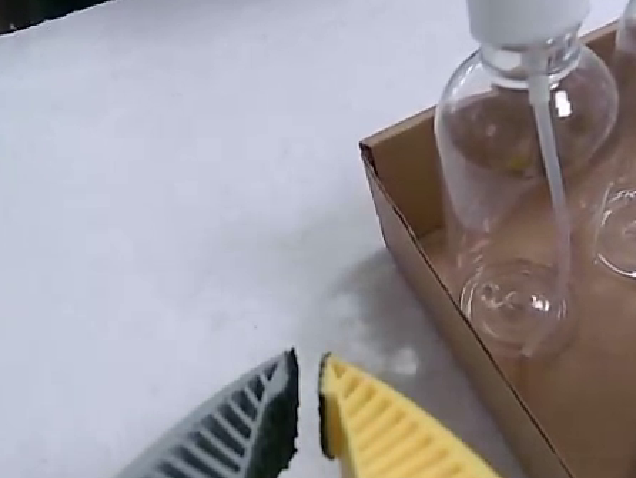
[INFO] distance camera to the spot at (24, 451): 22.2 centimeters
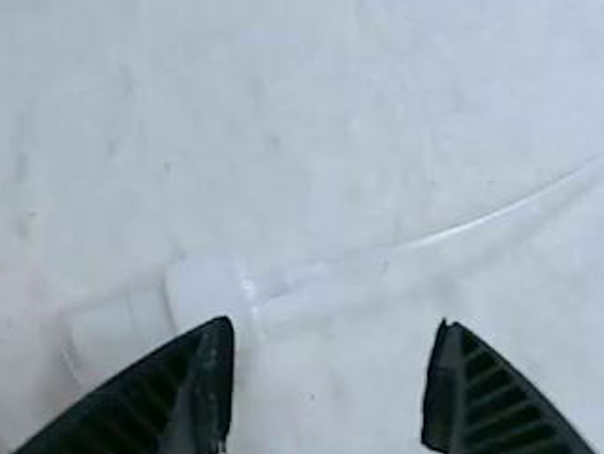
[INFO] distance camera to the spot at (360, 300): 20.5 centimeters
